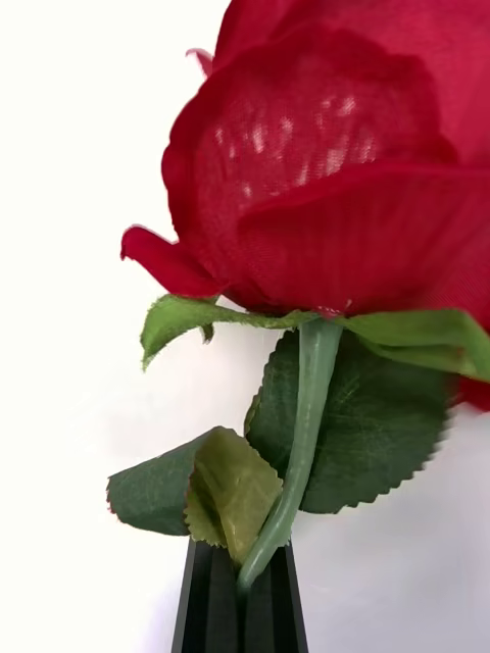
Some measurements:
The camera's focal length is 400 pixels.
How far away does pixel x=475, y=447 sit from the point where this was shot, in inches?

About 6.3 in.

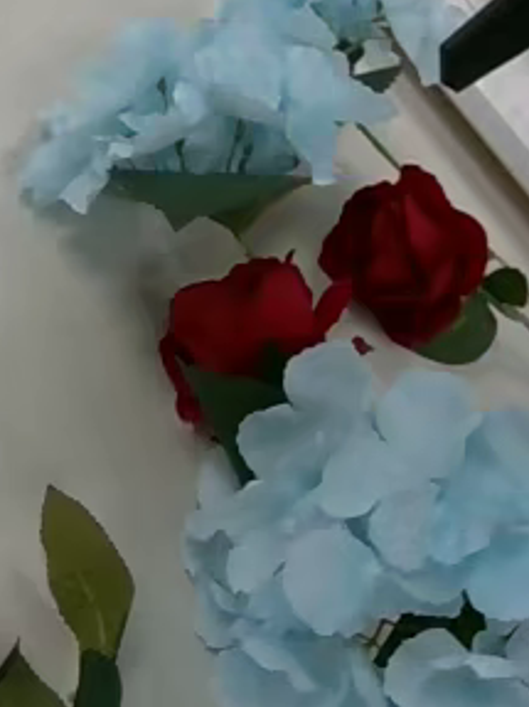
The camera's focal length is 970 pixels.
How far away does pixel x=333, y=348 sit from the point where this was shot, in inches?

About 13.7 in.

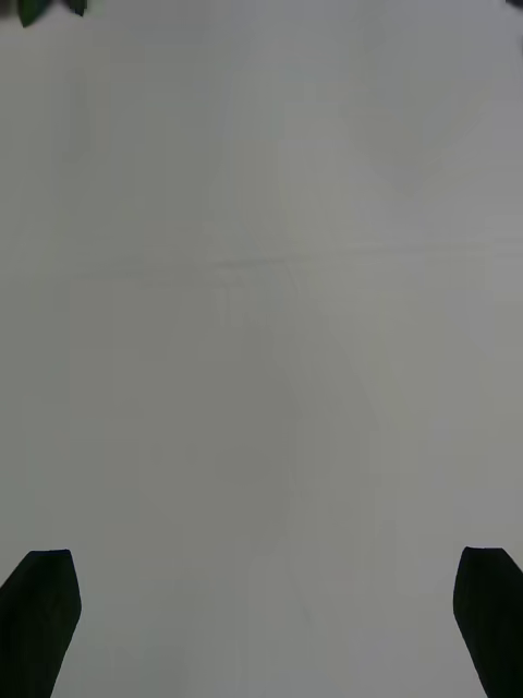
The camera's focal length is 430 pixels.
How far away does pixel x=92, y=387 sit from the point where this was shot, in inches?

About 12.9 in.

